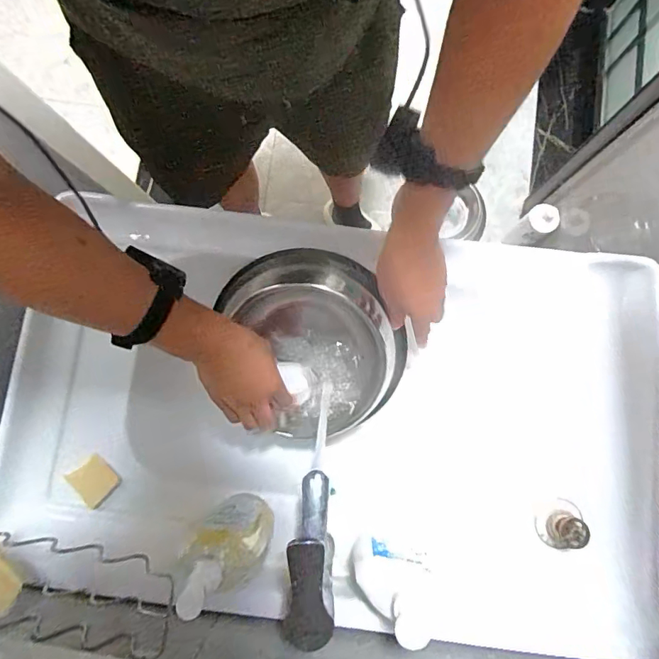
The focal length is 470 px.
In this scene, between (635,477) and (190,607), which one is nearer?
(190,607)

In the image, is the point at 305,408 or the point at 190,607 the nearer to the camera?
the point at 190,607

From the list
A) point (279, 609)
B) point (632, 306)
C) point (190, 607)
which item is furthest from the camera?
point (632, 306)

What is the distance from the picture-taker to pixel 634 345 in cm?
60.3

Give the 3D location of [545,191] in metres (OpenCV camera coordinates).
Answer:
(0.560, -0.361, 1.187)

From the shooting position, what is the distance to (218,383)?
546 mm

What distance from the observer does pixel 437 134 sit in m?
0.404

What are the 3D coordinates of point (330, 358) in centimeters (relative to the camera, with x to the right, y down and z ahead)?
(0.2, 3.8, 65.0)

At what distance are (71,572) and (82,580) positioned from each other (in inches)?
0.63

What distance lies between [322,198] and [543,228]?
62.6 cm

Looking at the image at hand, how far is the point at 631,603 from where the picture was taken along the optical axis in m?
0.549

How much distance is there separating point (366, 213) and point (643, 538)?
42.13 inches

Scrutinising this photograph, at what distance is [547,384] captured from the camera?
65.5cm

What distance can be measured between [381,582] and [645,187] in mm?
745

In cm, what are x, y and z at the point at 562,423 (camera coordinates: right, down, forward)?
(31.5, 12.5, 63.4)

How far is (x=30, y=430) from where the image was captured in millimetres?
598

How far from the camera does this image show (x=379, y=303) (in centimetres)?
61.6

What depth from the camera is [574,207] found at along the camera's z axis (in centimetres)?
108.4

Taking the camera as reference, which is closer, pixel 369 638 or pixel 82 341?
pixel 369 638

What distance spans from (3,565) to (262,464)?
0.317 metres

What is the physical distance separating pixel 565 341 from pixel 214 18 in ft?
1.881

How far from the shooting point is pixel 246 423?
0.585 meters

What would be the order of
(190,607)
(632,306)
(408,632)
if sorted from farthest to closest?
(632,306) → (408,632) → (190,607)
